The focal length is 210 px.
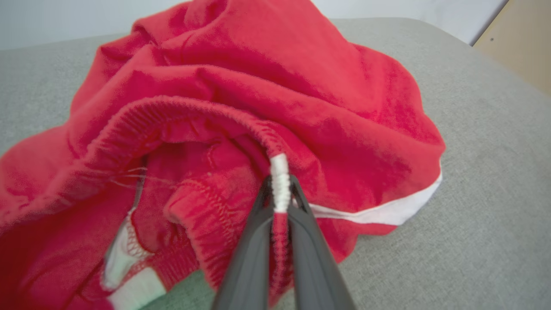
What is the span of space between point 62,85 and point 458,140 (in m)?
0.346

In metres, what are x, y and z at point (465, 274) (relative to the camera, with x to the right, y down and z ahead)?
(0.113, 0.074, 0.118)

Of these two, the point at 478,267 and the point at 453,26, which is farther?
the point at 453,26

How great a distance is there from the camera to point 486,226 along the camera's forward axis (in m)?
0.140

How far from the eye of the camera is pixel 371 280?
0.356 ft

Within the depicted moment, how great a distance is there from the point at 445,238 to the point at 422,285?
1.46 inches

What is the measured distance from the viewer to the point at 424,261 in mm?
118

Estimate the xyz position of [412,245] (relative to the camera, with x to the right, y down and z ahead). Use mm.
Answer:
(82, 57, 123)

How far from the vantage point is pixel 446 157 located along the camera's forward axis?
0.172 m

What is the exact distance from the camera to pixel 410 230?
0.127 metres

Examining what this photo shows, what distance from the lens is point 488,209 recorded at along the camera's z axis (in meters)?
0.149

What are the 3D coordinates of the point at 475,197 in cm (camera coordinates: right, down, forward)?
(15.0, 3.6, 15.3)

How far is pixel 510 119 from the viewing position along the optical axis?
0.810 ft

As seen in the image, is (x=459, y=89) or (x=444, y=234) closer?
(x=444, y=234)

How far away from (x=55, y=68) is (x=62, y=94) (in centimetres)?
4.7

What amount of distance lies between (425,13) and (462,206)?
88.7 cm

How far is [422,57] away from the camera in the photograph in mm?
316

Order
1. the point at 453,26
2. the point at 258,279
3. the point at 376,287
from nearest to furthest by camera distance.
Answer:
the point at 258,279, the point at 376,287, the point at 453,26

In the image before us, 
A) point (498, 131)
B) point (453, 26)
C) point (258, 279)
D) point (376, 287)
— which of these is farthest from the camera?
point (453, 26)

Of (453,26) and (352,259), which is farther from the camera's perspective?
(453,26)

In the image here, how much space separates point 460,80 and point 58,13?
592 mm

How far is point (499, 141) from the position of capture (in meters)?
0.207

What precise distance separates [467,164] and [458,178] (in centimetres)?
2.4
